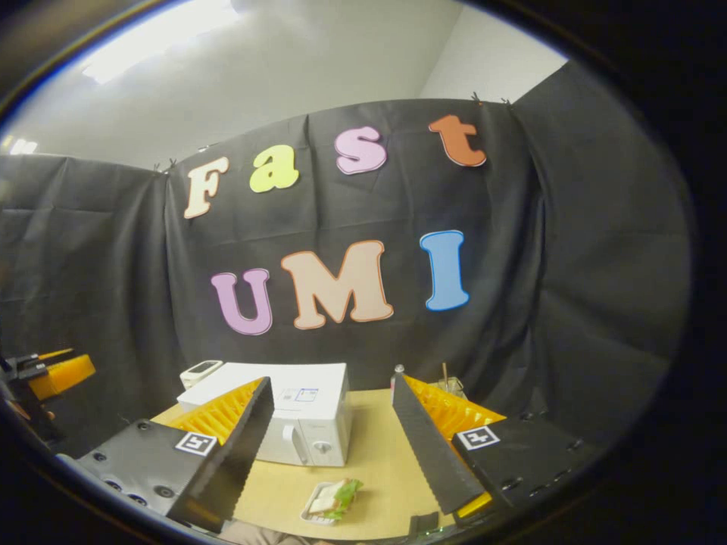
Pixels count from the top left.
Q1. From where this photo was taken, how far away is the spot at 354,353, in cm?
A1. around 85.0 cm

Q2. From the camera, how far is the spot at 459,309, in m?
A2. around 0.806 m

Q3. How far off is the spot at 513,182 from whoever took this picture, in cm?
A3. around 73.1 cm

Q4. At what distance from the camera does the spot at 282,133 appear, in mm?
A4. around 842 mm

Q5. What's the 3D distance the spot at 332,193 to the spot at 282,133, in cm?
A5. around 42.8 cm

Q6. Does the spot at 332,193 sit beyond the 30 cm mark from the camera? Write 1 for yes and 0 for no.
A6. 1

